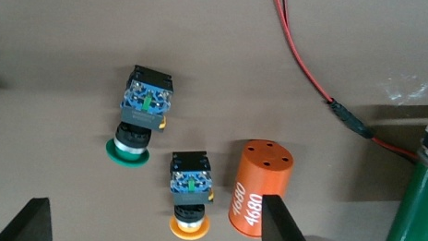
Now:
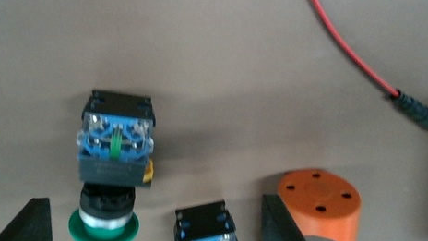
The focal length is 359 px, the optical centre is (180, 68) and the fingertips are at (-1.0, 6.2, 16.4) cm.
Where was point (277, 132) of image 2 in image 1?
[248, 112]
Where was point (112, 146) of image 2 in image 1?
[145, 103]
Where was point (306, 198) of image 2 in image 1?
[259, 157]
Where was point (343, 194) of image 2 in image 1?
[283, 158]
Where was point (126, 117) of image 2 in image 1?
[156, 86]
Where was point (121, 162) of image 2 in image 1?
[148, 113]
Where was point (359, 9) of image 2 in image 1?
[315, 43]
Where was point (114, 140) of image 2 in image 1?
[147, 99]
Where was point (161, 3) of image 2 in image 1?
[189, 18]
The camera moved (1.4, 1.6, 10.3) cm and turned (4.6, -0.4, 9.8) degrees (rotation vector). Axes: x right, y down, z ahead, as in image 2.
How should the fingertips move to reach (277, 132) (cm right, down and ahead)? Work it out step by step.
In image 1: (248, 112)
Lens distortion: small, but the shift is too small to rely on once the turn is undone
Estimated depth ~ 21.3 cm
Right of the camera = (x - centre x) * depth / focal length = (277 - 180) * 21.3 / 359 = 5.8 cm
Down from the camera = (y - centre y) * depth / focal length = (132 - 68) * 21.3 / 359 = 3.8 cm
From the fingertips = (right, down, depth) - fingertips = (5.8, 3.8, 21.3) - (-1.0, 6.2, 16.4) = (6.8, -2.4, 4.9) cm
Between the fingers? no
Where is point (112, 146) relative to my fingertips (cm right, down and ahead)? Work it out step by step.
In image 1: (145, 103)
Lens distortion: small
Without the rotation = (145, 103) rotated by (-4.6, 0.4, -9.8) degrees = (156, 138)
Shift in x = 156 - 112 = 44 px
Pixels from centre = 156 - 180 = -24 px
Depth = (focal length * move right - pixels from centre * move ahead) / shift = (359 * 1.4 - (-24) * 10.3) / 44 = (502.6 - (-247.2)) / 44 = 749.8 / 44 = 17.0 cm
Right of the camera = (x - centre x) * depth / focal length = (112 - 180) * 17.0 / 359 = -3.2 cm
Down from the camera = (y - centre y) * depth / focal length = (146 - 68) * 17.0 / 359 = 3.7 cm
From the fingertips = (right, down, depth) - fingertips = (-3.2, 3.7, 17.0) - (-1.0, 6.2, 16.4) = (-2.2, -2.5, 0.6) cm
Between the fingers? no
